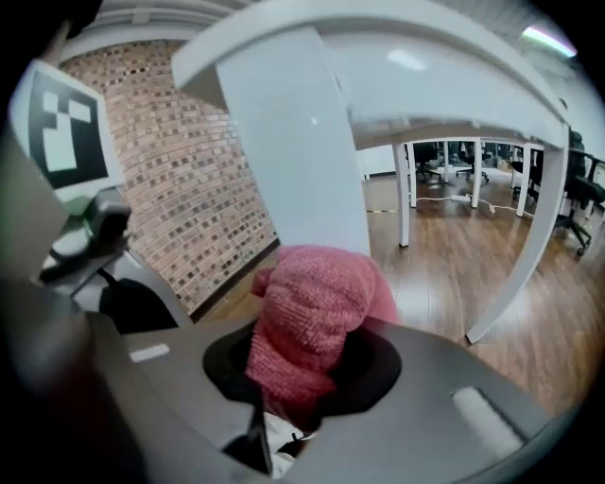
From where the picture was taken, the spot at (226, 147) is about 100 centimetres away.
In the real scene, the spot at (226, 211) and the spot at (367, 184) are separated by 274 centimetres, point to point.
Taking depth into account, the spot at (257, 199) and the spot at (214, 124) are 78 centimetres apart.
